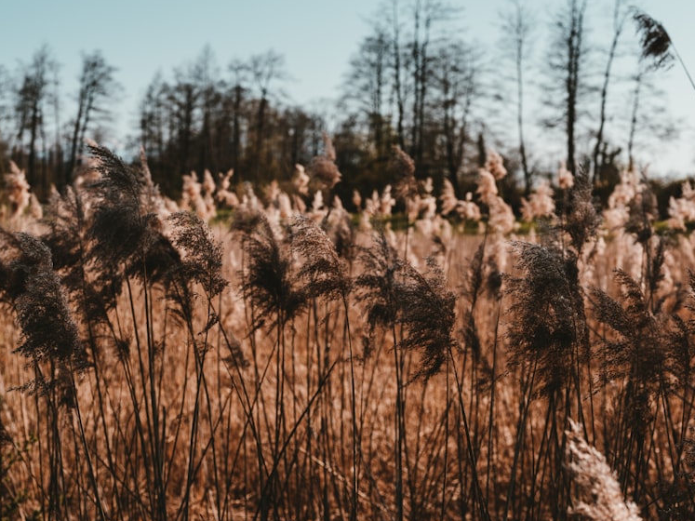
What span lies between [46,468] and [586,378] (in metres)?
3.47

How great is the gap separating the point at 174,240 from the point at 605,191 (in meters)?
29.2

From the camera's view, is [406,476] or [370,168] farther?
[370,168]

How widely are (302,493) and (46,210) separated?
6.45 ft

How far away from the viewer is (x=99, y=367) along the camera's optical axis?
3533 mm

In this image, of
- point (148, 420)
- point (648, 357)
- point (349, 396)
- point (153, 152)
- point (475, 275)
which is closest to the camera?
point (648, 357)

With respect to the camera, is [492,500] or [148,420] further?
[492,500]

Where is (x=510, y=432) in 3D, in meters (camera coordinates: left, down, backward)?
(-1.11, 1.17, -4.62)

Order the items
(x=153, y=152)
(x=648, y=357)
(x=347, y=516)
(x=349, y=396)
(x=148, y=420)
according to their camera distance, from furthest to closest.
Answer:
1. (x=153, y=152)
2. (x=349, y=396)
3. (x=347, y=516)
4. (x=148, y=420)
5. (x=648, y=357)

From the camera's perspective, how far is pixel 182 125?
42992 millimetres

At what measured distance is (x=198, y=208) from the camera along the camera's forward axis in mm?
9899

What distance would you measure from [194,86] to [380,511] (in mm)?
41614

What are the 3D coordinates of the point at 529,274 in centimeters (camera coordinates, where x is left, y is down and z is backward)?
(-56, 4, -209)

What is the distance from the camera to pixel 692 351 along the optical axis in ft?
7.67

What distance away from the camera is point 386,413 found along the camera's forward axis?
486 centimetres

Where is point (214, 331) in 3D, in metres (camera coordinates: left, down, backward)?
(1.03, 0.55, -5.40)

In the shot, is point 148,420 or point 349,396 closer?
point 148,420

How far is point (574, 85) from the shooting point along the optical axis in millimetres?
32107

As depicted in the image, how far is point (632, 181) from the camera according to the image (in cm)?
686

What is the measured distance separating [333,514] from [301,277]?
2141mm

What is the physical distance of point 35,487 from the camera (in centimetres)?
421

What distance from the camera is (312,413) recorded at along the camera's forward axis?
4110mm

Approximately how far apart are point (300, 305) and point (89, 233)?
0.85 meters
